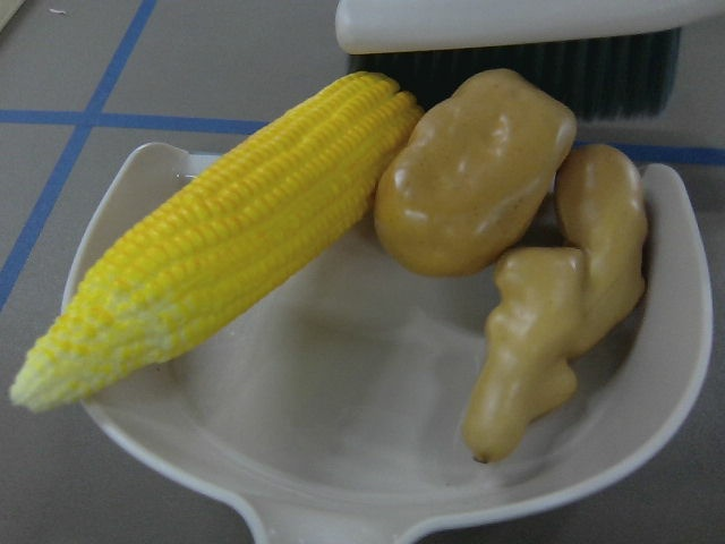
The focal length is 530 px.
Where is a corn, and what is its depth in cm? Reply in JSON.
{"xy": [286, 193], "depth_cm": 18.2}
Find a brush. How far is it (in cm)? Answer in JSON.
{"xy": [603, 56], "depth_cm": 21.8}
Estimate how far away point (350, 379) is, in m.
0.21
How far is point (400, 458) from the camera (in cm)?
19.6
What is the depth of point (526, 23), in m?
0.19
